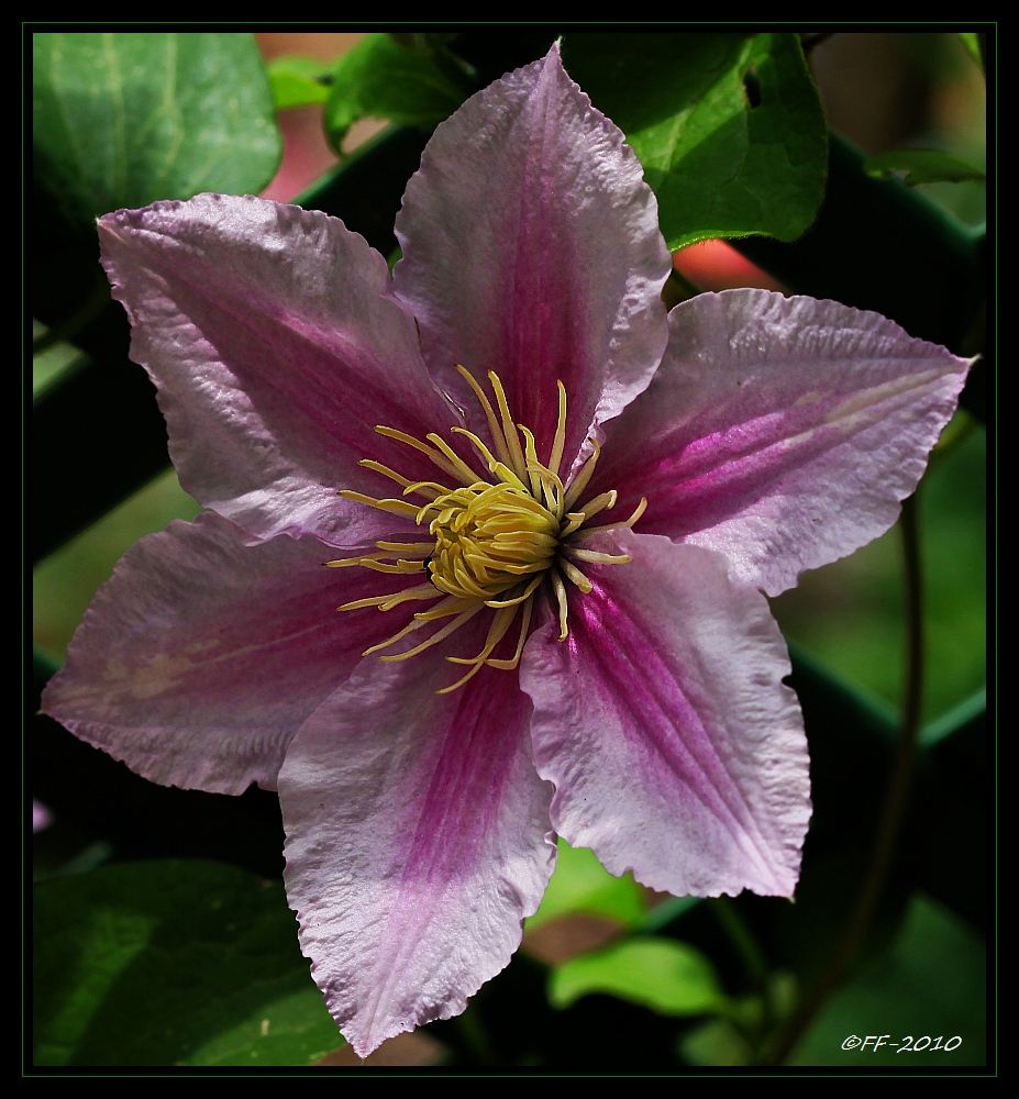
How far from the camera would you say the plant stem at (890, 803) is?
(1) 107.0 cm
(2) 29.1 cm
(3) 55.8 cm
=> 2
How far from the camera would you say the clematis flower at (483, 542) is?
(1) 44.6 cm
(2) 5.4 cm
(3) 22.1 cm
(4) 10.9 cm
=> 3
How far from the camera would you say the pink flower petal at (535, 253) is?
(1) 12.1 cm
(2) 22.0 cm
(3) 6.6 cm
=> 2
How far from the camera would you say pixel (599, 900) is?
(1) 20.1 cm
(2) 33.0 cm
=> 2
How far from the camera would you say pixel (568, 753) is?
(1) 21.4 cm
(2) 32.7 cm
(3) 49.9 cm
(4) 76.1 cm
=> 1
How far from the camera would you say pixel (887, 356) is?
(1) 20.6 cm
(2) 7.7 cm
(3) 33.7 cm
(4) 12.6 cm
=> 1
